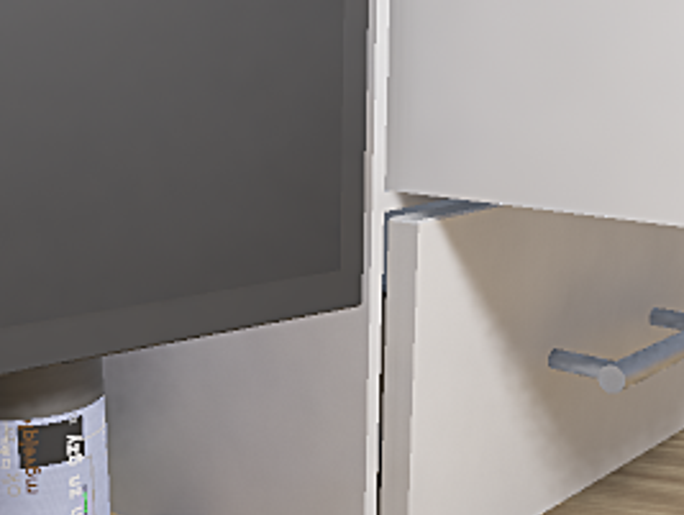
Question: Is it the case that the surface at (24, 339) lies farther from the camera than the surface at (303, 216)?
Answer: No

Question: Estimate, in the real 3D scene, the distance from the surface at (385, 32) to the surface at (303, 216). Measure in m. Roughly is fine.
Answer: 0.08

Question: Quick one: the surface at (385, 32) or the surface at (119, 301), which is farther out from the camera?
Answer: surface at (385, 32)

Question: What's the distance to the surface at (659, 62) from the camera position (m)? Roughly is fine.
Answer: 0.32

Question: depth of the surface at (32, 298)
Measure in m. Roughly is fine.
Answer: 0.27

